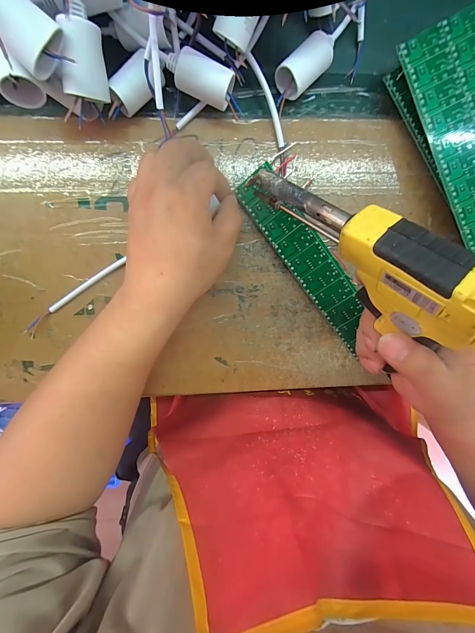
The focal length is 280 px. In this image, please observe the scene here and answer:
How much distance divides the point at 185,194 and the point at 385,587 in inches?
11.57

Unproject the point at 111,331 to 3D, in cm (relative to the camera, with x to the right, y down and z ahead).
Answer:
(-9.5, 1.1, 21.2)

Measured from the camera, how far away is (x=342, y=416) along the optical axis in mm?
271

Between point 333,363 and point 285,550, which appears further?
point 333,363

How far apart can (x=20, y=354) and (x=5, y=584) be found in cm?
17.4

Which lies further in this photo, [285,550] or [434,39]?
[434,39]

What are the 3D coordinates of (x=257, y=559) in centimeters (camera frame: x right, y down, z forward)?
(1.3, 15.0, 17.2)

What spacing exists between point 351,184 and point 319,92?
88 mm

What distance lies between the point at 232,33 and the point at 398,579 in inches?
15.53

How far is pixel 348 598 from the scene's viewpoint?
0.593ft

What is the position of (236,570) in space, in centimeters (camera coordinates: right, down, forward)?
(0.0, 15.6, 17.2)

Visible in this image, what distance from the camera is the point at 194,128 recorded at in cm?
25.2

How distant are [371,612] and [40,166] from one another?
16.43 inches

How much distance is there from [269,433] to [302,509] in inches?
3.19

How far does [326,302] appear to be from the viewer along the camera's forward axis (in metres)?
0.27

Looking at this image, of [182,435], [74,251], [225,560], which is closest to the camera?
[225,560]

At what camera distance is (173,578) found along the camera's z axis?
174 millimetres

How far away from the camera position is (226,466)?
24.7 centimetres

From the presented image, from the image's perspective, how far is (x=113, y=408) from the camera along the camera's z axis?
0.23 m

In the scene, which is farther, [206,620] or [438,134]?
[438,134]

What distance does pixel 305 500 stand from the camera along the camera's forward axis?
0.640 ft

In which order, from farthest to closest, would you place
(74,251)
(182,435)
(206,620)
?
(182,435) > (74,251) > (206,620)

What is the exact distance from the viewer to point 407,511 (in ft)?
0.72
